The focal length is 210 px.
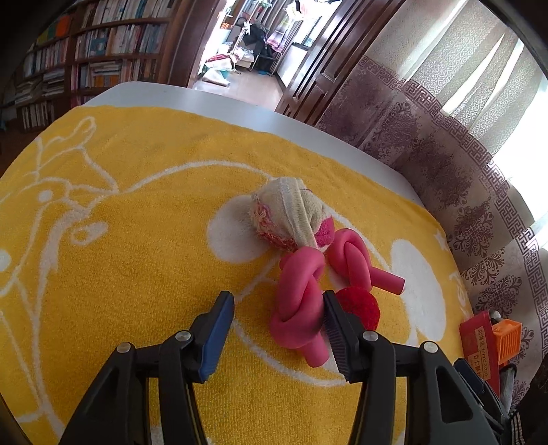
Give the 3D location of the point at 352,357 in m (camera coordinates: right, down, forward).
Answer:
(0.029, 0.044, 0.068)

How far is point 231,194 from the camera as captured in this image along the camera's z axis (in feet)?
0.595

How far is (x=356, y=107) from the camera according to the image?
61.1cm

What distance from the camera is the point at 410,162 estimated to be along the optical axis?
0.502 meters

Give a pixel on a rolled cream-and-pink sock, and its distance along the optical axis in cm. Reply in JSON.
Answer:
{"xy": [288, 216], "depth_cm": 13.5}

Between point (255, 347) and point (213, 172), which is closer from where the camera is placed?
point (255, 347)

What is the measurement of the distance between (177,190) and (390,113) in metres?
0.536

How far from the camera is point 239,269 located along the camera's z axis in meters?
0.144

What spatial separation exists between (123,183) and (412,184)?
2.130 ft

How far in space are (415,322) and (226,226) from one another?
0.225m

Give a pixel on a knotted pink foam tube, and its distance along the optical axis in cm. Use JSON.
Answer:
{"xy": [300, 301], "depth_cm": 10.8}

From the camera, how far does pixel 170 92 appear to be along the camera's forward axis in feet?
0.898

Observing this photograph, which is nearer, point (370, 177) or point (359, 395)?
point (359, 395)

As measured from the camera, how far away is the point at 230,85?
2.304 meters

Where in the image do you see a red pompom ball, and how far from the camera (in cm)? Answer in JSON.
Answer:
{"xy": [360, 305], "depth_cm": 12.8}

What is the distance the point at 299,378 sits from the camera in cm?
11.4

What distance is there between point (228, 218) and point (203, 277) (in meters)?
0.055

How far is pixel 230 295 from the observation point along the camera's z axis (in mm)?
111

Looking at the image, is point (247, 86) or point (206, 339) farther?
point (247, 86)

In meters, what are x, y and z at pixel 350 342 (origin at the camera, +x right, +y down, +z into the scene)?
(0.029, 0.040, 0.073)

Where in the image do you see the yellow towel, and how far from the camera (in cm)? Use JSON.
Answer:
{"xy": [137, 240], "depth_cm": 12.1}
